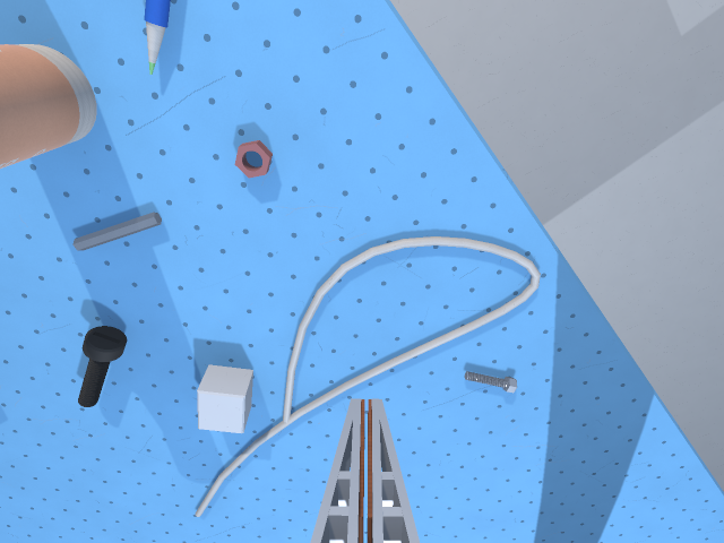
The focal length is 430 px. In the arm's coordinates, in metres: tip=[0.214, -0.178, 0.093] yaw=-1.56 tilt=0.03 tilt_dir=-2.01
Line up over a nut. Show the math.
Nut: at (246, 165)
Going straight down, the gripper lands at: (362, 231)
Offset right in the image ≈ -0.060 m
Offset up in the image ≈ 0.040 m
Image right, in the arm's axes = (cos(yaw), sin(yaw)) = (cos(-1.56), sin(-1.56)) = (0.011, -1.000)
Image up, in the arm's axes = (-sin(yaw), cos(yaw)) = (1.000, 0.011)
Move = offset right · image right + offset up · image up = -0.060 · (0.011, -1.000) + 0.040 · (1.000, 0.011) = (0.039, 0.060) m
Target = tip + move = (0.214, -0.178) + (0.039, 0.060) = (0.253, -0.118) m
Distance to move = √(0.039² + 0.060²) = 0.072 m
Lined up already (within 0.02 m)? 0.072 ≥ 0.02, so no
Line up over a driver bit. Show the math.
Driver bit: at (117, 231)
Going straight down, the gripper lands at: (362, 231)
Offset right in the image ≈ -0.135 m
Offset up in the image ≈ 0.003 m
Image right, in the arm's axes = (cos(yaw), sin(yaw)) = (cos(-1.56), sin(-1.56)) = (0.011, -1.000)
Image up, in the arm's axes = (-sin(yaw), cos(yaw)) = (1.000, 0.011)
Move = offset right · image right + offset up · image up = -0.135 · (0.011, -1.000) + 0.003 · (1.000, 0.011) = (0.002, 0.135) m
Target = tip + move = (0.214, -0.178) + (0.002, 0.135) = (0.216, -0.043) m
Distance to move = √(0.002² + 0.135²) = 0.135 m
Lined up already (within 0.02 m)? 0.135 ≥ 0.02, so no
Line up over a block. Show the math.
Block: at (224, 398)
Going straight down, the gripper lands at: (362, 231)
Offset right in the image ≈ -0.088 m
Offset up in the image ≈ -0.103 m
Image right, in the arm's axes = (cos(yaw), sin(yaw)) = (cos(-1.56), sin(-1.56)) = (0.011, -1.000)
Image up, in the arm's axes = (-sin(yaw), cos(yaw)) = (1.000, 0.011)
Move = offset right · image right + offset up · image up = -0.088 · (0.011, -1.000) + (-0.103) · (1.000, 0.011) = (-0.104, 0.087) m
Target = tip + move = (0.214, -0.178) + (-0.104, 0.087) = (0.110, -0.091) m
Distance to move = √((-0.104)² + 0.087²) = 0.136 m
Lined up already (within 0.02 m)? 0.136 ≥ 0.02, so no
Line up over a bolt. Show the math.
Bolt: at (505, 382)
Going straight down, the gripper lands at: (362, 231)
Offset right in the image ≈ 0.097 m
Offset up in the image ≈ -0.110 m
Image right, in the arm's axes = (cos(yaw), sin(yaw)) = (cos(-1.56), sin(-1.56)) = (0.011, -1.000)
Image up, in the arm's axes = (-sin(yaw), cos(yaw)) = (1.000, 0.011)
Move = offset right · image right + offset up · image up = 0.097 · (0.011, -1.000) + (-0.110) · (1.000, 0.011) = (-0.109, -0.098) m
Target = tip + move = (0.214, -0.178) + (-0.109, -0.098) = (0.105, -0.276) m
Distance to move = √((-0.109)² + (-0.098)²) = 0.147 m
Lined up already (within 0.02 m)? 0.147 ≥ 0.02, so no
